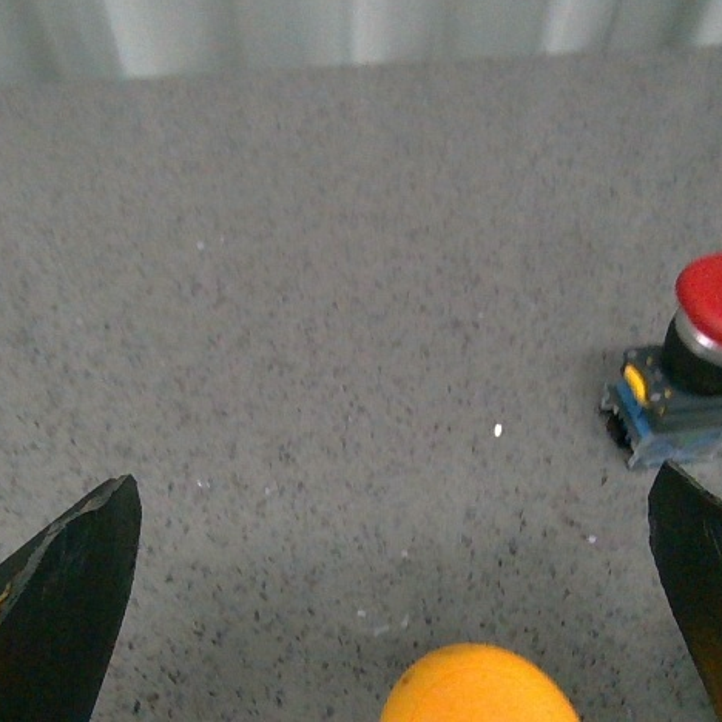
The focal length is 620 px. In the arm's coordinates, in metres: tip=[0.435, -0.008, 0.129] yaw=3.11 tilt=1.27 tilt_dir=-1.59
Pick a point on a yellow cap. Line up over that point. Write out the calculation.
Yellow cap: pixel (458, 682)
Spot straight below the gripper: (362, 674)
Offset right in the image ≈ 0.015 m
Offset up in the image ≈ -0.021 m
Image right, in the arm's axes = (cos(yaw), sin(yaw)) = (cos(3.11), sin(3.11)) = (-1.000, 0.032)
Image up, in the arm's axes = (-sin(yaw), cos(yaw)) = (-0.032, -1.000)
Move = offset right · image right + offset up · image up = 0.015 · (-1.000, 0.032) + (-0.021) · (-0.032, -1.000) = (-0.014, 0.021) m
Goal = tip + move = (0.435, -0.008) + (-0.014, 0.021) = (0.421, 0.013) m
Distance to move = √((-0.014)² + 0.021²) = 0.025 m
Lined up to begin with (within 0.02 m)? 0.025 ≥ 0.02, so no
